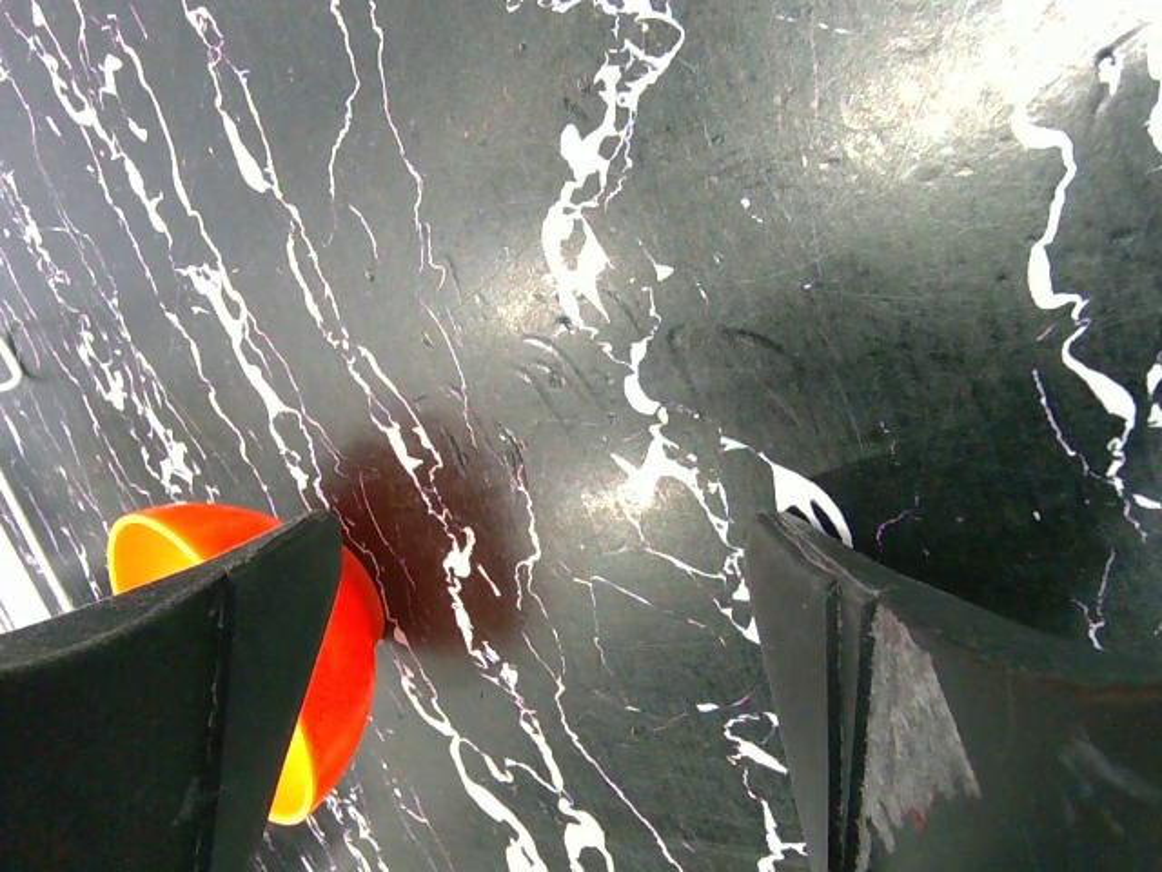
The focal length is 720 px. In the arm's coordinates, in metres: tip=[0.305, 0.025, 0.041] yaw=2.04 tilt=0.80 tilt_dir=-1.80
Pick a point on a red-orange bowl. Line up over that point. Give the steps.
Red-orange bowl: at (345, 676)
Spot straight below the gripper: (621, 475)
Error right in the image ≈ -0.076 m
Error up in the image ≈ -0.078 m
Image right, in the arm's axes = (cos(yaw), sin(yaw)) = (cos(2.04), sin(2.04)) = (-0.452, 0.892)
Image up, in the arm's axes = (-sin(yaw), cos(yaw)) = (-0.892, -0.452)
Move = error right × image right + error up × image up = -0.076 × (-0.452, 0.892) + (-0.078) × (-0.892, -0.452) = (0.104, -0.033) m
Goal = tip + move = (0.305, 0.025) + (0.104, -0.033) = (0.409, -0.008) m
Length of the move = √(0.104² + (-0.033)²) = 0.109 m
Lined up already (within 0.02 m)? 0.109 ≥ 0.02, so no
